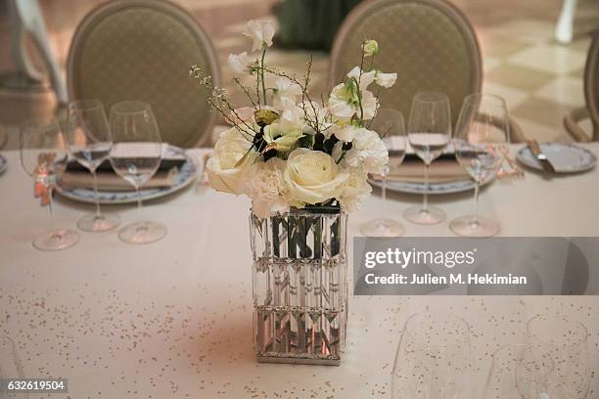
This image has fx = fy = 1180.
From where this photo was taken, how far away is the floral centerpiece located at <299, 191> in metres? Round it.
Answer:
From the lens, the floral centerpiece located at <299, 191> is about 1.6 m away.
Estimate the true distance between the textured glass vase located at <300, 286> and the wine glass located at <481, 154>. Answer in metres. Round it.
Answer:
From the textured glass vase located at <300, 286> to the wine glass located at <481, 154> it is 0.5 m.
Tell me: the white dinner plate located at <146, 194> or the textured glass vase located at <300, 286>, which is nearer the camera?
Answer:
Of the textured glass vase located at <300, 286> and the white dinner plate located at <146, 194>, the one nearer the lens is the textured glass vase.
When you look at this picture and think about how far things are from the camera, which would you say is nearer, the spot at pixel <296, 298> or the wine glass located at <481, 154>?
Answer:
Between the spot at pixel <296, 298> and the wine glass located at <481, 154>, the one closer to the camera is the spot at pixel <296, 298>.
Which one is farther, camera-wise: the spot at pixel <130, 13> or the spot at pixel <91, 111>?
Answer:
Measured from the camera, the farther of the spot at pixel <130, 13> and the spot at pixel <91, 111> is the spot at pixel <130, 13>.
How far back from the lens is the spot at pixel <434, 40> in metres? Round it.
Answer:
The spot at pixel <434, 40> lies at roughly 2.7 m from the camera.
need distance the spot at pixel <91, 111> to the floral centerpiece located at <299, 191>
Answer in metres. Round it.
Answer:
The segment joining the spot at pixel <91, 111> and the floral centerpiece located at <299, 191> has a length of 0.6 m.
